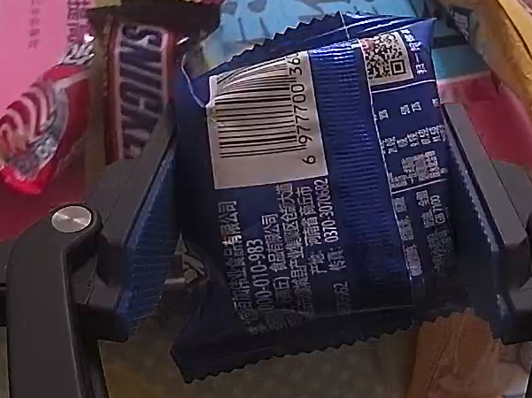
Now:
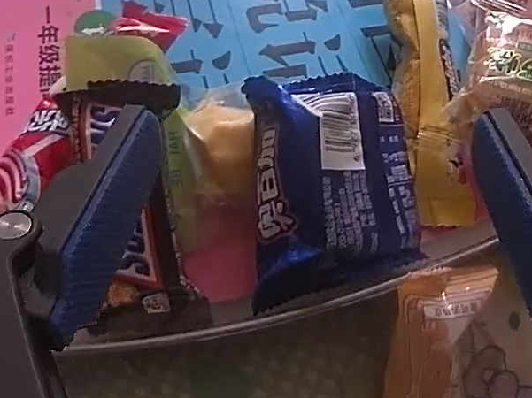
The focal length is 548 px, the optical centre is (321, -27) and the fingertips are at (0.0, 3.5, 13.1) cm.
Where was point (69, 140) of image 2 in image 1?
[99, 64]
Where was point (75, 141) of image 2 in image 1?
[104, 59]
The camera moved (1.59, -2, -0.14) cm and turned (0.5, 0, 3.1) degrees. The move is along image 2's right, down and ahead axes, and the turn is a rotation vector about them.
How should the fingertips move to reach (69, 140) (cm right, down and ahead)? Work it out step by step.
In image 1: (99, 64)
Lens distortion: too large to triangulate
Estimated depth ~ 15.9 cm
Right of the camera ~ -8.2 cm
Down from the camera ~ 5.4 cm
Offset = (right, down, depth) - fingertips = (-8.2, 5.4, 15.9) - (0.0, 3.5, 13.1) = (-8.2, 1.9, 2.8) cm
Between the fingers? no
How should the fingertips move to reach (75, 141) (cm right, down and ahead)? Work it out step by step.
In image 1: (104, 59)
Lens distortion: too large to triangulate
Estimated depth ~ 15.2 cm
Right of the camera ~ -7.6 cm
Down from the camera ~ 5.2 cm
Offset = (right, down, depth) - fingertips = (-7.6, 5.2, 15.2) - (0.0, 3.5, 13.1) = (-7.6, 1.7, 2.1) cm
Between the fingers? no
